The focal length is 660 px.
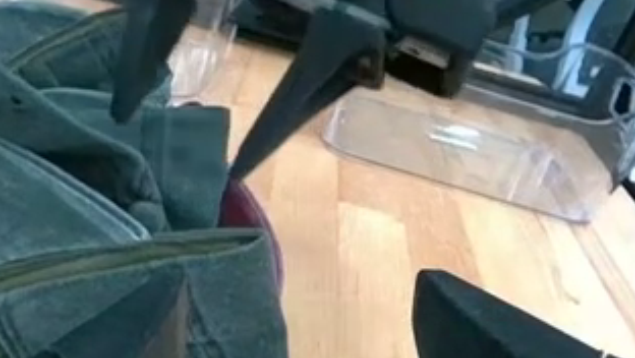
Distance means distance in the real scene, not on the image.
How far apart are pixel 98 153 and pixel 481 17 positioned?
0.15 meters

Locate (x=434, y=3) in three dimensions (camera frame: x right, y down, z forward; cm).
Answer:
(4.1, -6.4, 24.9)

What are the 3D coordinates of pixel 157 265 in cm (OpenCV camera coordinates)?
(-4.1, 2.2, 16.5)

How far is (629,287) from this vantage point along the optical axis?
48.1 centimetres

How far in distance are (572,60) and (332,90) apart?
41.1 centimetres

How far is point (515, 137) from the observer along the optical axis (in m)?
0.51

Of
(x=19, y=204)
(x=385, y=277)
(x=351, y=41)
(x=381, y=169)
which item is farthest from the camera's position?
(x=381, y=169)

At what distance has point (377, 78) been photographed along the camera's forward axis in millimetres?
278

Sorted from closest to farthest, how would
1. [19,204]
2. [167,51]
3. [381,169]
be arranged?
[19,204]
[167,51]
[381,169]

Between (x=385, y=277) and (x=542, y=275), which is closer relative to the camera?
(x=385, y=277)

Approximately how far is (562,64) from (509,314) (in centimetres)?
57.7

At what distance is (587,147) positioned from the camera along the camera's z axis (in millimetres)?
516

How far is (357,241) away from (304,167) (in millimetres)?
91

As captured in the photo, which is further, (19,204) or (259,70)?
(259,70)

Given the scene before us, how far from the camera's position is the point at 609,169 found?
0.53 m

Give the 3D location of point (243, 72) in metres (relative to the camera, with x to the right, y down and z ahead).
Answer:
(-0.074, -0.104, 0.640)

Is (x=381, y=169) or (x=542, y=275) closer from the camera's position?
(x=542, y=275)

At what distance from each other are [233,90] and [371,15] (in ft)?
1.14

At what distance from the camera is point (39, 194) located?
210mm

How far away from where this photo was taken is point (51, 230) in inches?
8.12

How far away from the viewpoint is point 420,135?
0.52m

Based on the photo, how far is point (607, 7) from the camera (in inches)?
29.27

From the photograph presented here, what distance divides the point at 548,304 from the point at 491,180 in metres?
0.13
